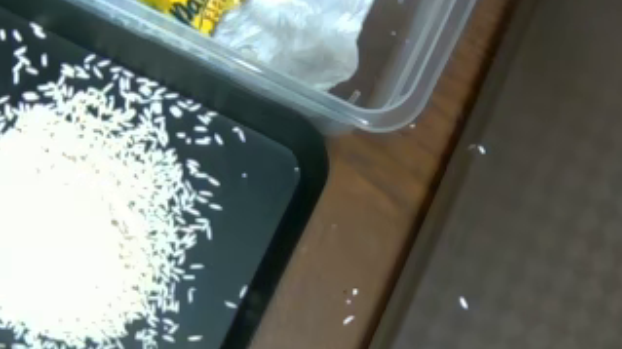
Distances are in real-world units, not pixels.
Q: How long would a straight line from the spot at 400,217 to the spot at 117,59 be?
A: roughly 16.9 cm
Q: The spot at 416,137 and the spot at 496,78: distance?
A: roughly 5.6 cm
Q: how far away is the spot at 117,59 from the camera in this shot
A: roughly 33.3 cm
